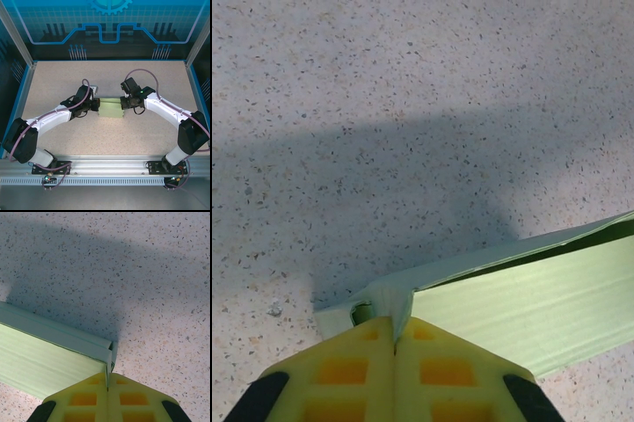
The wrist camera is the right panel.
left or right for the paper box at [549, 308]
I'm going with right.
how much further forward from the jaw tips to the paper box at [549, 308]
Looks like 3.1 cm.
